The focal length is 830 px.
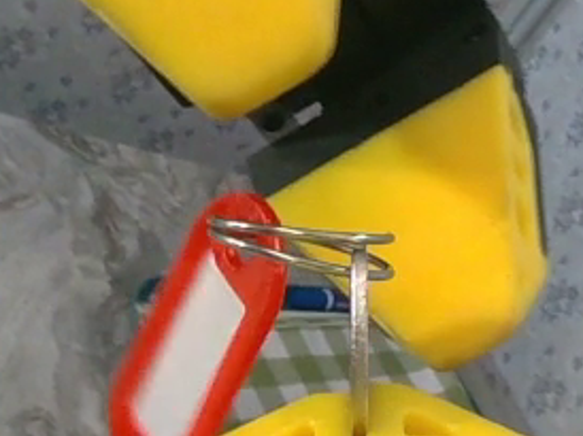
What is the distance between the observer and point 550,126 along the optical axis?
0.849 m

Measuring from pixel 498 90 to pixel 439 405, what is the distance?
3.57 inches

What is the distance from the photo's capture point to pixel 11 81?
785mm

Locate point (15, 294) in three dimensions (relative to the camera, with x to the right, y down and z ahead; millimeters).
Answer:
(-191, 52, 600)

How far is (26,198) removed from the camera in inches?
26.55

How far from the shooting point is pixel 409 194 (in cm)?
15.7

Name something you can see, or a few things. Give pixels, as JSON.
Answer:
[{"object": "silver keyring", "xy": [303, 239]}, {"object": "red oblong tag", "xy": [194, 341]}, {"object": "thin metal key", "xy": [358, 341]}]

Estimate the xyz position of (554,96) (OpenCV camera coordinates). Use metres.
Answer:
(0.276, -0.127, 0.850)

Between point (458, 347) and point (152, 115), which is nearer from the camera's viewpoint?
point (458, 347)

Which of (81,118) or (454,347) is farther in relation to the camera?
(81,118)

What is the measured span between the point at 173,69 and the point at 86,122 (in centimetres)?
77.7

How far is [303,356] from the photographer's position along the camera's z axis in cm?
69.3

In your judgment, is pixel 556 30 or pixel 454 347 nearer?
pixel 454 347

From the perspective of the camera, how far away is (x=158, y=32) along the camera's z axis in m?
0.090

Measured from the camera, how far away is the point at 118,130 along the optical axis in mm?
858

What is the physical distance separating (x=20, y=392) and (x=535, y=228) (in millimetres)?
457

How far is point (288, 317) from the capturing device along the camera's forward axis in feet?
2.349

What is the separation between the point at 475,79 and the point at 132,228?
576mm
